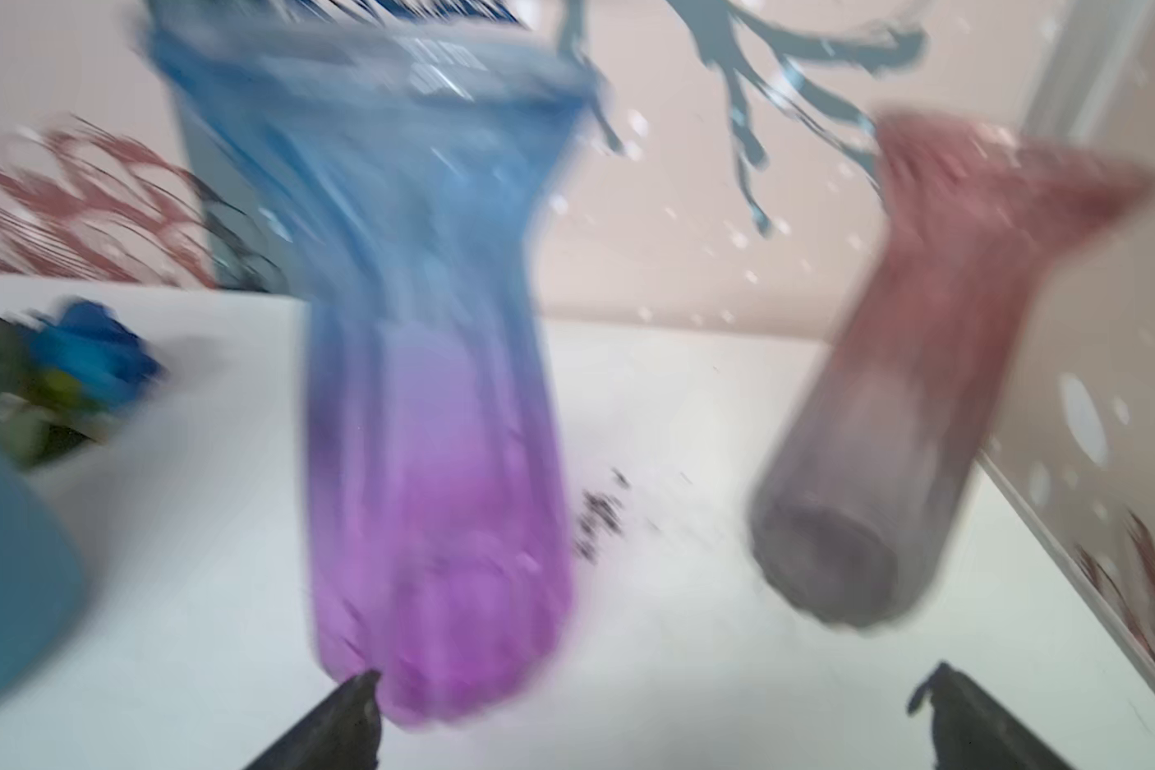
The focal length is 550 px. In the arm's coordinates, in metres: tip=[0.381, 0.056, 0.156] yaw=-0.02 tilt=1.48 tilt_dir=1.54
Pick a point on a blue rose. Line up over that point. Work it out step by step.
Blue rose: pixel (88, 345)
Where the gripper would land: below the image
Offset right in the image ≈ -0.304 m
Offset up in the image ≈ 0.221 m
Image right, in the arm's axes = (cos(yaw), sin(yaw)) = (cos(-0.02), sin(-0.02)) = (1.000, -0.020)
Image up, in the arm's axes = (-sin(yaw), cos(yaw)) = (0.020, 1.000)
Move = offset right · image right + offset up · image up = -0.304 · (1.000, -0.020) + 0.221 · (0.020, 1.000) = (-0.300, 0.227) m
Target = tip + move = (0.381, 0.056) + (-0.300, 0.227) = (0.081, 0.283) m
Length of the move = √((-0.300)² + 0.227²) = 0.376 m
Lined up already (within 0.02 m)? 0.376 ≥ 0.02, so no
